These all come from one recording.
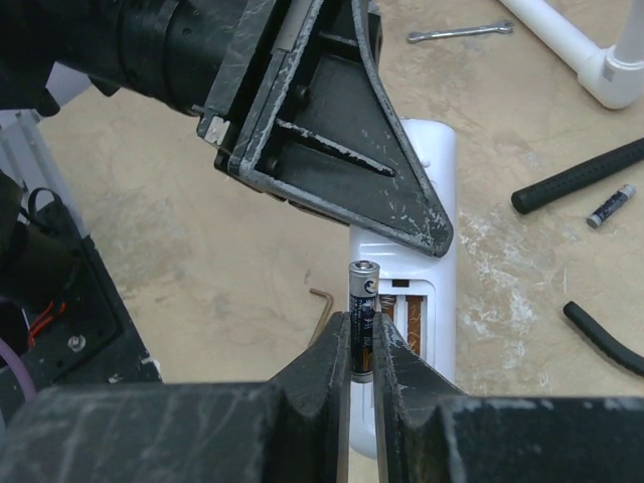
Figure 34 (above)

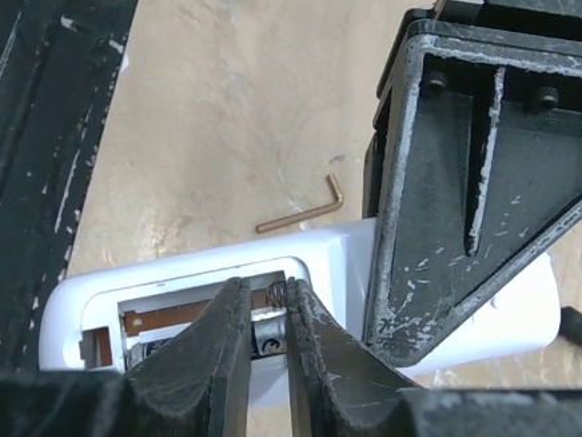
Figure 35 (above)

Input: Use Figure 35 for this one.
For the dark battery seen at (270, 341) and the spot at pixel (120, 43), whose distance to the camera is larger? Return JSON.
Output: {"answer": "spot at pixel (120, 43)"}
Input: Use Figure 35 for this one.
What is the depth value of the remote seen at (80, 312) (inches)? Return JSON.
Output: {"answer_in": 5.9}
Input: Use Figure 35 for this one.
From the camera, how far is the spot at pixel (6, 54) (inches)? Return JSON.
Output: {"answer_in": 12.2}
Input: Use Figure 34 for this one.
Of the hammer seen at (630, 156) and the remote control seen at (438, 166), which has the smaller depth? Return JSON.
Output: {"answer": "remote control"}
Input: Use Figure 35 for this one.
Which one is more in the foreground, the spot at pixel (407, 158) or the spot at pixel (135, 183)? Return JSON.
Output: {"answer": "spot at pixel (407, 158)"}
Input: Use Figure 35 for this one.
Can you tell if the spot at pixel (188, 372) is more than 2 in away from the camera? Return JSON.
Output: {"answer": true}
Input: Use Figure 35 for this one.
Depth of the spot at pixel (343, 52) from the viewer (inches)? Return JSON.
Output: {"answer_in": 15.8}
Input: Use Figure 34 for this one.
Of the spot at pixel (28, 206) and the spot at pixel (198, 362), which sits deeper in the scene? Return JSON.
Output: {"answer": "spot at pixel (28, 206)"}
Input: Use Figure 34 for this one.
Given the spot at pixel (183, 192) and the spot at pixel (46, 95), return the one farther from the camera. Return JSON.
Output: {"answer": "spot at pixel (183, 192)"}
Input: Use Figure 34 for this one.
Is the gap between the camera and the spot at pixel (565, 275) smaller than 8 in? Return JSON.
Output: {"answer": false}
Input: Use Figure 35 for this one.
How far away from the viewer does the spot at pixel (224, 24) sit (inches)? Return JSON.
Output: {"answer_in": 14.7}
